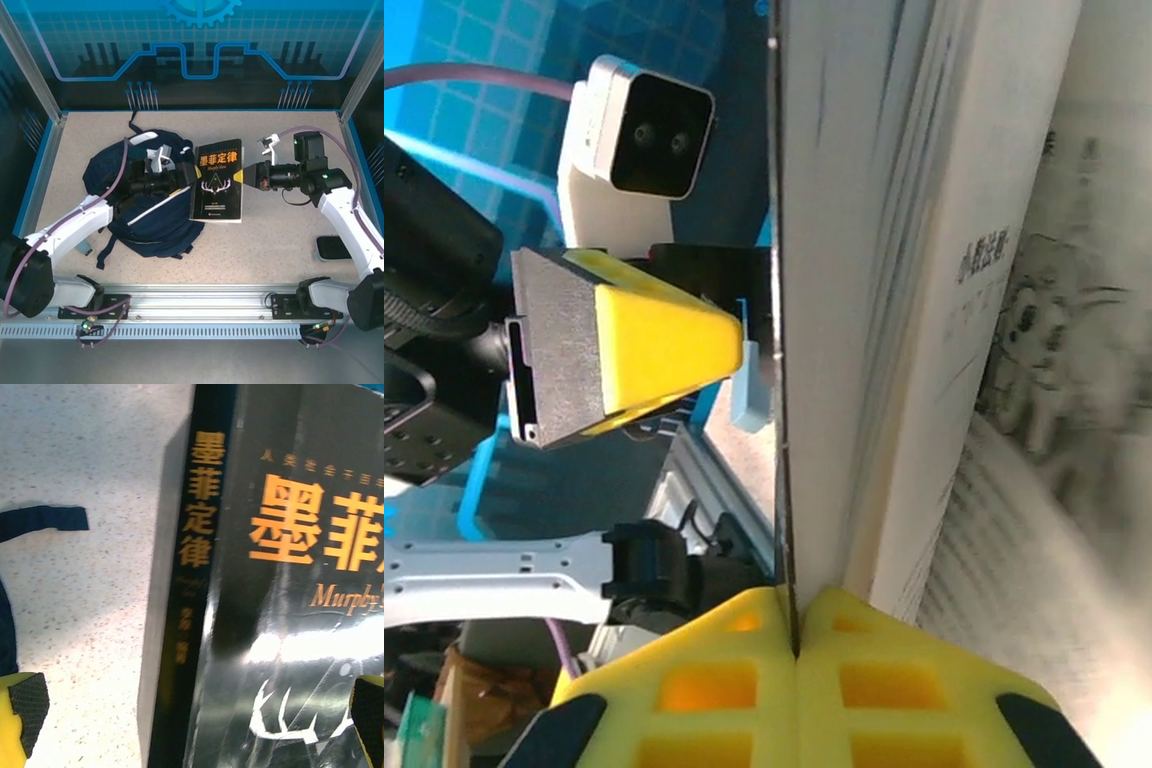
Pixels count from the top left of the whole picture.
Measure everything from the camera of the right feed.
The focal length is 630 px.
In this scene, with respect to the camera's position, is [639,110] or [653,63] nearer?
[639,110]

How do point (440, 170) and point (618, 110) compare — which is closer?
point (618, 110)

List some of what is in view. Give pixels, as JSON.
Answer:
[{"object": "pages", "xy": [1106, 366]}]

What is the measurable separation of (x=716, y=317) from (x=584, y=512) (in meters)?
0.772

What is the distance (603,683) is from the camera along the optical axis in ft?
0.212

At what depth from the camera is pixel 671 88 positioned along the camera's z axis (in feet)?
0.749

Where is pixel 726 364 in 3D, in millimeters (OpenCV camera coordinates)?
(-11, -5, 170)

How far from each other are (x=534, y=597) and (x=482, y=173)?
18.19 inches

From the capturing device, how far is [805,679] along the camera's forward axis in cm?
6.5

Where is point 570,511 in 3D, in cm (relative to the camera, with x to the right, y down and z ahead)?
(-27.0, 17.4, 86.5)

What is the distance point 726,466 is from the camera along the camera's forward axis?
72.5cm

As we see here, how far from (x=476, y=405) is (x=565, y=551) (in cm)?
25.2

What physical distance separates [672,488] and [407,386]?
0.572 meters

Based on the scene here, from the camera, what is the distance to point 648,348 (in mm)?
166

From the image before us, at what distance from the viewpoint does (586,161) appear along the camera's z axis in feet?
0.766

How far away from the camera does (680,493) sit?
2.684ft

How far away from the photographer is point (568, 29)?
67.1 centimetres

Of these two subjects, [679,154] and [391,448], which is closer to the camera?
[679,154]
